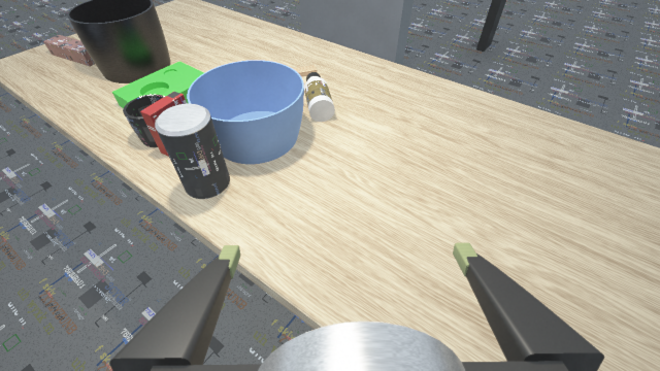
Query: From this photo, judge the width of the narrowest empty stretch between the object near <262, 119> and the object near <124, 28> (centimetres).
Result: 22 centimeters
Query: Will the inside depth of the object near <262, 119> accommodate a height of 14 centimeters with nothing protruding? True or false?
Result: false
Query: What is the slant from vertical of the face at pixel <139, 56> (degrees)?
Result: 4°
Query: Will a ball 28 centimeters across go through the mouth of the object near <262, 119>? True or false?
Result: false
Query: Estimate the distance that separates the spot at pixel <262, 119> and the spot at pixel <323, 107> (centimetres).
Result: 16 centimeters
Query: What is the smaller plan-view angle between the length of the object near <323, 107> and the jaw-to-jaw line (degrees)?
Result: 81°
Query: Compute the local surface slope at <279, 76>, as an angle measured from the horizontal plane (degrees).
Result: 85°
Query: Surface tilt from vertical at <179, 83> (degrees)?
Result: 90°
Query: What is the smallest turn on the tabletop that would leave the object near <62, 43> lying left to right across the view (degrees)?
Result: 26°
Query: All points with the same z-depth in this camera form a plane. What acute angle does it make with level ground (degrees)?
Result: 43°
